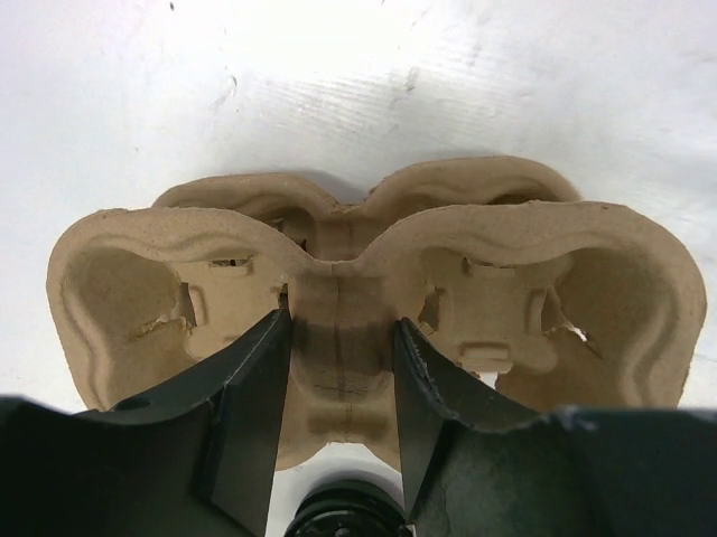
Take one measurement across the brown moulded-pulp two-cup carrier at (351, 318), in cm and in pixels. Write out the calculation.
Real span ≈ 21.0 cm
Opposite edges: (61, 340), (703, 293)
Apparent span = √((703 − 61)² + (340 − 293)²) = 644 px
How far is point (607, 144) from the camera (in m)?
0.23
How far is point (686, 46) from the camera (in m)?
0.21
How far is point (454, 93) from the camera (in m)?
0.23
